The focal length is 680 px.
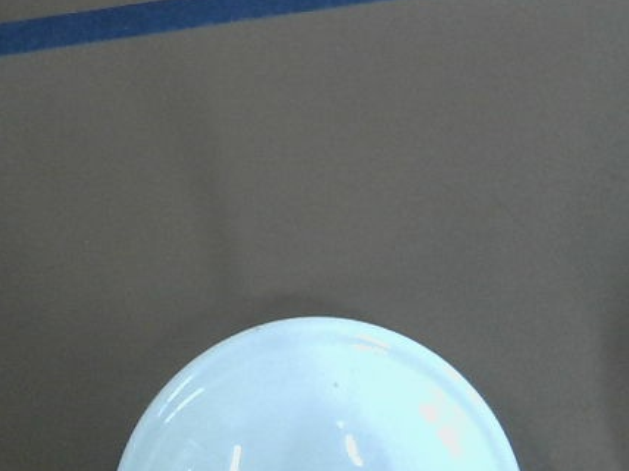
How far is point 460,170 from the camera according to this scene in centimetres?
20.1

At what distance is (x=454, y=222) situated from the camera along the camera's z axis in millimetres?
200

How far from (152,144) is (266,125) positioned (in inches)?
1.33

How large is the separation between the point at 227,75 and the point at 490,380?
0.380 ft

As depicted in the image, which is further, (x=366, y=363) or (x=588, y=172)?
(x=588, y=172)

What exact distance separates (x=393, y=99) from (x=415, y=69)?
1.1cm

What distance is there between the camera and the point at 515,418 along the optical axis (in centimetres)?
19.9

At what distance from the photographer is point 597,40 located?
206 mm

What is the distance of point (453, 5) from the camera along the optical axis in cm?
20.4

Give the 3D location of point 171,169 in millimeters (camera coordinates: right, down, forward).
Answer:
(-41, -19, 195)

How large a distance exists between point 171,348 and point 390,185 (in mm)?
78

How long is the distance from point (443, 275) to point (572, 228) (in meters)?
0.040

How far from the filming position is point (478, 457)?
0.186 meters

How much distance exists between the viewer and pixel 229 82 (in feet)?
0.649

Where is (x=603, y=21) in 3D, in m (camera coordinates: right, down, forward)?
(0.086, -0.064, 0.206)

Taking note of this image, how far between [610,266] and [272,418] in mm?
107

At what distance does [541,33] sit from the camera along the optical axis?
0.672 ft

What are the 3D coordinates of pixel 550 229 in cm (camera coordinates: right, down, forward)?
(6.8, -0.2, 20.2)

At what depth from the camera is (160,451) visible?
17.7cm
